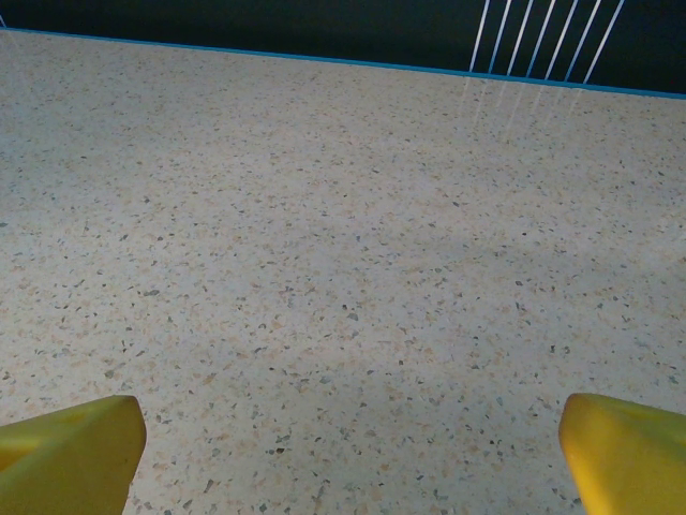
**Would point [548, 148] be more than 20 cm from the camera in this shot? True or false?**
True

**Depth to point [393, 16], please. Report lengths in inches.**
15.5 in

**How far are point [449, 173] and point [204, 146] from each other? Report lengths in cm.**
17.2 cm

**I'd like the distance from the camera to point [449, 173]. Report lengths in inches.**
11.2 in

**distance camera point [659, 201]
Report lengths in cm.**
27.2 cm

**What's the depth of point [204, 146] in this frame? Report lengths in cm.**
29.6 cm

